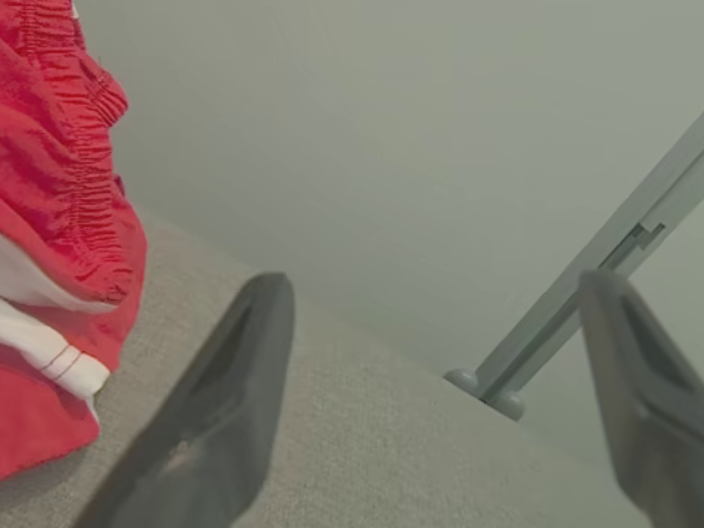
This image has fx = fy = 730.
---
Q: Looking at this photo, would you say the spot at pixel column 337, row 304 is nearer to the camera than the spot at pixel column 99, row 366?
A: no
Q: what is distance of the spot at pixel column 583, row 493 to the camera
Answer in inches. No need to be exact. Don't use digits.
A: eighteen inches
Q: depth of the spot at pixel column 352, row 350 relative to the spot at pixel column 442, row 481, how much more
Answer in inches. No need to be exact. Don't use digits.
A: three inches
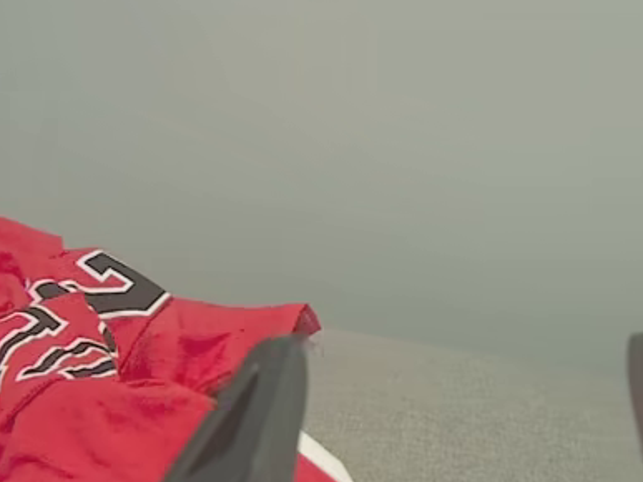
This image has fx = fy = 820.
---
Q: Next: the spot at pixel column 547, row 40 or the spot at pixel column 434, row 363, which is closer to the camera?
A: the spot at pixel column 434, row 363
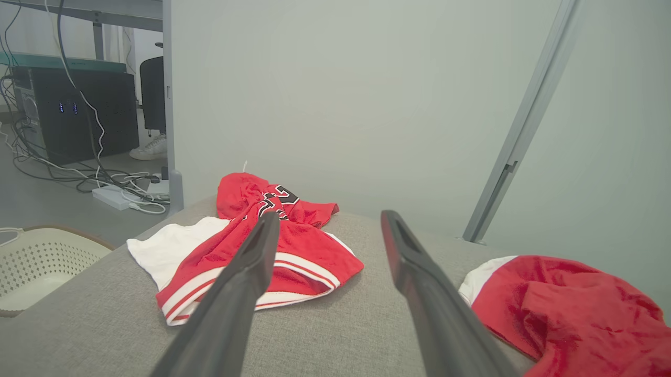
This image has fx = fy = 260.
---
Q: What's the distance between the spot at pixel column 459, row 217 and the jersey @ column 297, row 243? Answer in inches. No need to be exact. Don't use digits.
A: twenty-four inches
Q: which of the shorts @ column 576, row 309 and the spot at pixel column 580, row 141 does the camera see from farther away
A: the spot at pixel column 580, row 141
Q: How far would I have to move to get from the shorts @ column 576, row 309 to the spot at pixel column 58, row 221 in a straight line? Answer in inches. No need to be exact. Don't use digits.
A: fifty-six inches
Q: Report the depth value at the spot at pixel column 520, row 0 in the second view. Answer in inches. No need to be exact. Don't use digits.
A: twenty-six inches
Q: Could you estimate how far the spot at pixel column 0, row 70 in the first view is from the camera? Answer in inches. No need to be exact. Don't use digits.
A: ten inches
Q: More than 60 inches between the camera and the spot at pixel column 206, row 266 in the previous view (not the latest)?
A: no
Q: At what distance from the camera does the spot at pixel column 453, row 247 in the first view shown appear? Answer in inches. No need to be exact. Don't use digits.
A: thirty inches
